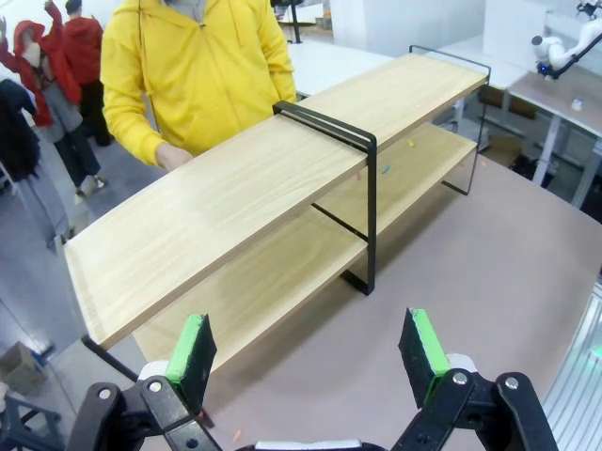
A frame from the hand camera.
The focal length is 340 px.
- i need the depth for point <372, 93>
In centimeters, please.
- Point <372, 93> sits about 56.7 centimeters away.
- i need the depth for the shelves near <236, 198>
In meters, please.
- Depth: 0.417 meters.
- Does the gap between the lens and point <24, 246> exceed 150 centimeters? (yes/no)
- yes
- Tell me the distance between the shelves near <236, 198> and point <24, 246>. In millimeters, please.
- ~2829 millimeters
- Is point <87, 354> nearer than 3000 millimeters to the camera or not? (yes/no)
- yes
